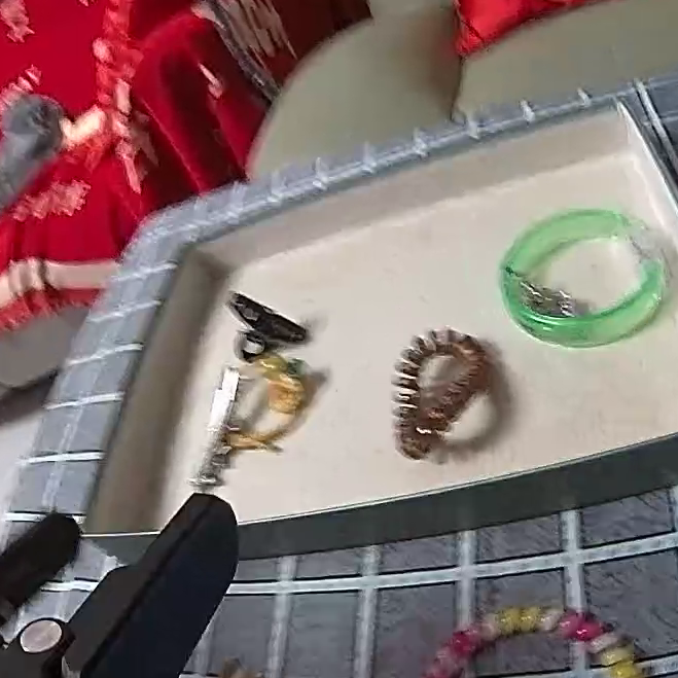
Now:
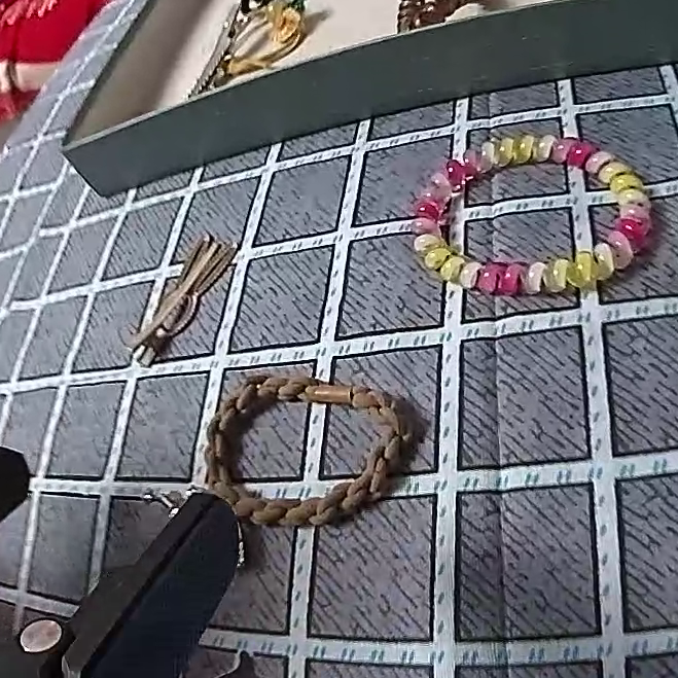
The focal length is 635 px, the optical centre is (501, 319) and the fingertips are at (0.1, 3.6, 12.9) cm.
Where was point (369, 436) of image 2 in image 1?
out of view
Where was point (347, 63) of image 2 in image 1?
[353, 516]
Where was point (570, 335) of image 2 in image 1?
out of view
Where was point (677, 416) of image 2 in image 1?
out of view
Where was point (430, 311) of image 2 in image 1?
out of view
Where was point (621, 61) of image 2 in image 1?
[630, 491]
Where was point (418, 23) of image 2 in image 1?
[419, 438]
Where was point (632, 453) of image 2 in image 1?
out of view
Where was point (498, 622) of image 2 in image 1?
out of view
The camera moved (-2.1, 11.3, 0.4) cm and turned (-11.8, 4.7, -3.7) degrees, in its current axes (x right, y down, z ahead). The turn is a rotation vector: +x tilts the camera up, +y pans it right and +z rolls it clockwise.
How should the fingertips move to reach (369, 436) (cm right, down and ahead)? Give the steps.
Same point in image 1: out of view, so can't triangulate
Depth by eye ~ 16.6 cm
Right of the camera = (x - centre x) * depth / focal length = (369 - 501) * 16.6 / 635 = -3.5 cm
Down from the camera = (y - centre y) * depth / focal length = (436 - 319) * 16.6 / 635 = 3.1 cm
From the fingertips = (right, down, depth) - fingertips = (-3.5, 3.1, 16.6) - (0.1, 3.6, 12.9) = (-3.6, -0.5, 3.7) cm
If I closed now, would that point be between the fingertips? no
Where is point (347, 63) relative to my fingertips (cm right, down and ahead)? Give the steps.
Same point in image 1: (353, 516)
Lens distortion: too large to triangulate
Depth by eye ~ 20.9 cm
Right of the camera ~ -5.5 cm
Down from the camera ~ -9.2 cm
From the fingertips = (right, down, depth) - fingertips = (-5.5, -9.2, 20.9) - (0.1, 3.6, 12.9) = (-5.6, -12.8, 8.0) cm
If I closed now, would that point be between the fingertips? no
